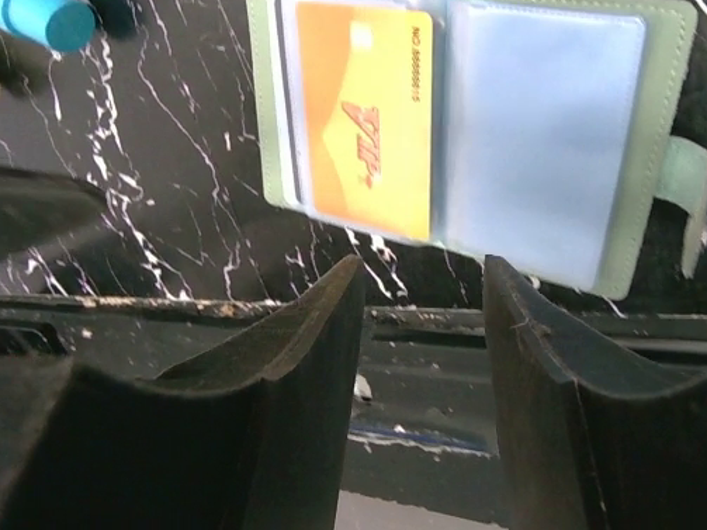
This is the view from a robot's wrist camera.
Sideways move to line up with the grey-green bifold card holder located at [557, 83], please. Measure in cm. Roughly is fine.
4 centimeters right.
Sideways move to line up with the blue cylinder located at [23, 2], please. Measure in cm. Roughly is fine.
17 centimeters left.
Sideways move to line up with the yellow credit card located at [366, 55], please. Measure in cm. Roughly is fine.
2 centimeters left.
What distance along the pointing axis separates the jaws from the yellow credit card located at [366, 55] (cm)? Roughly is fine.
8 centimeters.
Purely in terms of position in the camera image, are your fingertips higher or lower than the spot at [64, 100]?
Lower.
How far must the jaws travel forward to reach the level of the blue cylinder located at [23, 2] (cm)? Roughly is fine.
13 centimeters.
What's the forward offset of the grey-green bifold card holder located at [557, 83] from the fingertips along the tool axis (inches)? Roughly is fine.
2 inches.
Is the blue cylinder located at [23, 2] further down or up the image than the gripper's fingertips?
Up.
